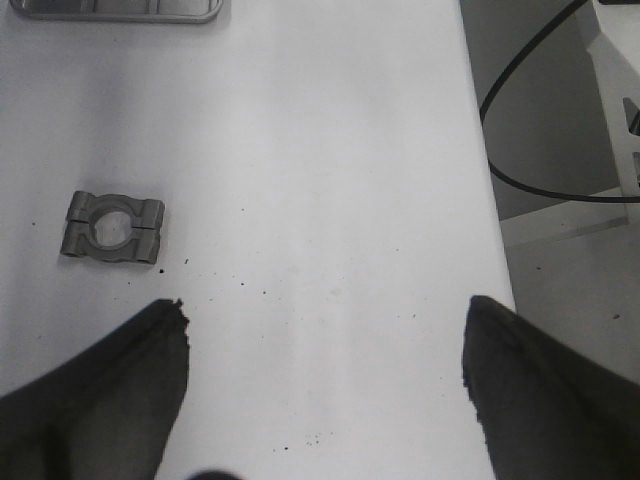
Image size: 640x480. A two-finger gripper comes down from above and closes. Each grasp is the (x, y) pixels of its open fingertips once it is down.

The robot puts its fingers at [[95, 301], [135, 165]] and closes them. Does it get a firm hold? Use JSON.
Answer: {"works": true}

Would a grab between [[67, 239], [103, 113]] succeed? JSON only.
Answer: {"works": false, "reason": "finger_hits_object"}

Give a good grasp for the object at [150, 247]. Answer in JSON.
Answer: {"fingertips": [[106, 282], [125, 181]]}

